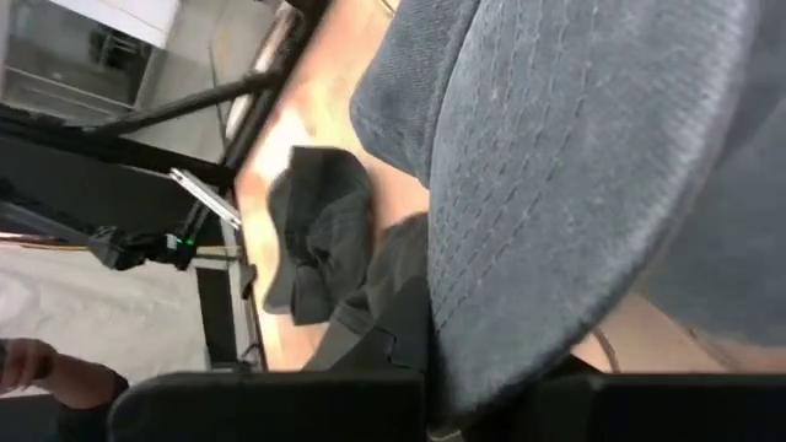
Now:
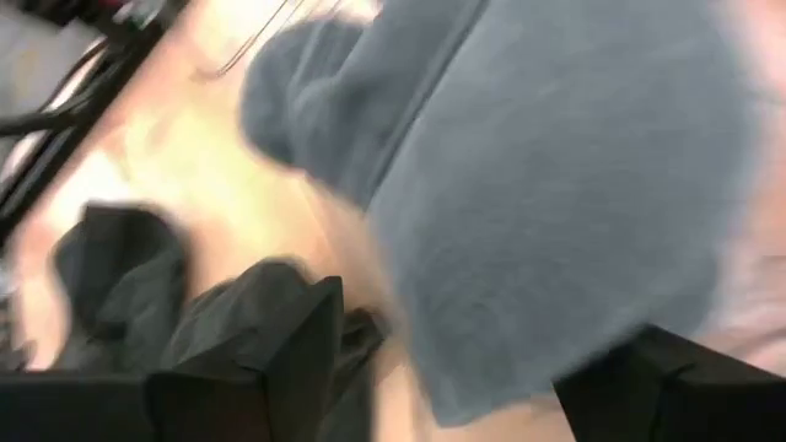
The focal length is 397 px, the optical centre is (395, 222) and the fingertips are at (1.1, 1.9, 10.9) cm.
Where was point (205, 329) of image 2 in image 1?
[407, 257]
